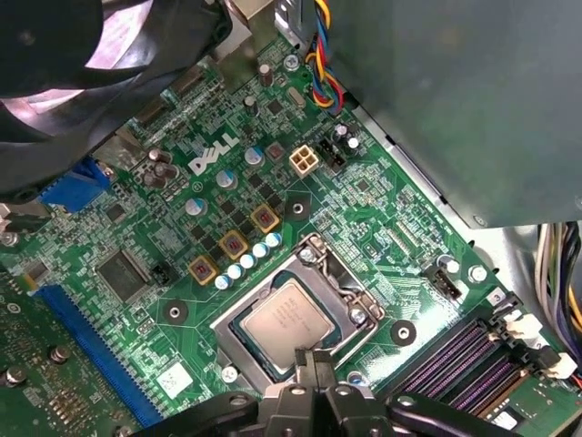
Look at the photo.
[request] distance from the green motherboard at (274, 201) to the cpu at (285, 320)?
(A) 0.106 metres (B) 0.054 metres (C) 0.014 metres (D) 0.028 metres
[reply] (B)
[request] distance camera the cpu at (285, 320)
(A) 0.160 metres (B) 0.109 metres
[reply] (A)
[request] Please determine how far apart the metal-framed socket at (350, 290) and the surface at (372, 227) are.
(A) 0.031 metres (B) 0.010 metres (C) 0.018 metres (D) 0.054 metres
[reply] (A)
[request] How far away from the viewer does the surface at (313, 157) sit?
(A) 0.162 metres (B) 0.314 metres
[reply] (A)
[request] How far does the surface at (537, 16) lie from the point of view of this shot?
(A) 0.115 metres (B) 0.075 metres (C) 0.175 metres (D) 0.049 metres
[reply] (B)
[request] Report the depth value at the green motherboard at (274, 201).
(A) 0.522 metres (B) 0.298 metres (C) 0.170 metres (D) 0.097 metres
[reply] (C)
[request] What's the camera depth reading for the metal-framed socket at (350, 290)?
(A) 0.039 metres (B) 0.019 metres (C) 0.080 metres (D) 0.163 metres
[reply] (D)
